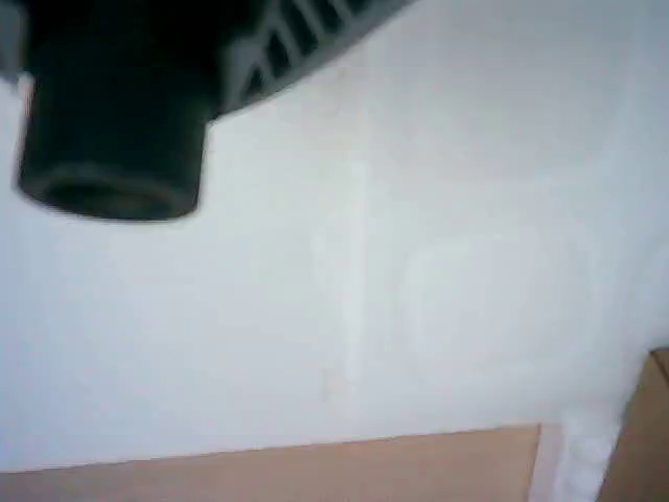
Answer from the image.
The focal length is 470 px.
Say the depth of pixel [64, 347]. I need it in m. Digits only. 0.244
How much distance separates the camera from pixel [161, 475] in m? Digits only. 0.216
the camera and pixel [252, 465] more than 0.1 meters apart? yes
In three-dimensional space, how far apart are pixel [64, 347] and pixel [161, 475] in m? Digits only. 0.084
